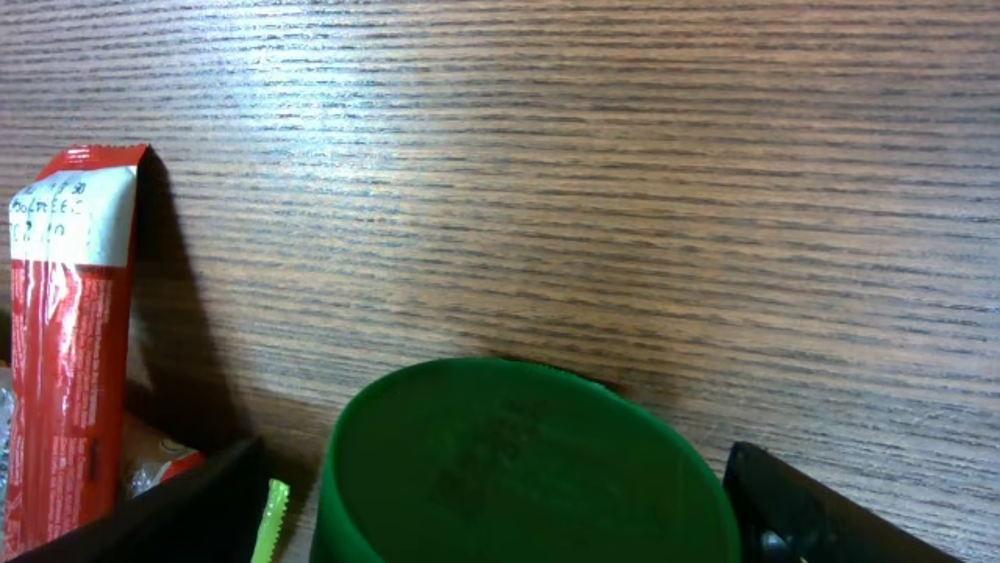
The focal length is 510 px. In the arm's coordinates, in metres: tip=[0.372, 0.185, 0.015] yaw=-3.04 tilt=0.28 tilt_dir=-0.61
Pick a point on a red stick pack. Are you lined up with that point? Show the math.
Red stick pack: pixel (74, 208)
Going straight down, the gripper lands at: (518, 401)
Error right in the picture ~ -0.104 m
Error up in the picture ~ 0.044 m
Picture right, in the arm's axes = (cos(yaw), sin(yaw)) = (cos(-3.04), sin(-3.04)) = (-0.995, -0.101)
Picture up, in the arm's axes = (-sin(yaw), cos(yaw)) = (0.101, -0.995)
Move = error right * picture right + error up * picture up = -0.104 * (-0.995, -0.101) + 0.044 * (0.101, -0.995) = (0.108, -0.033) m
Goal = tip + move = (0.372, 0.185) + (0.108, -0.033) = (0.480, 0.152) m
Length of the move = sqrt(0.108**2 + (-0.033)**2) = 0.113 m
Lined up (within 0.02 m)? 0.113 >= 0.02, so no
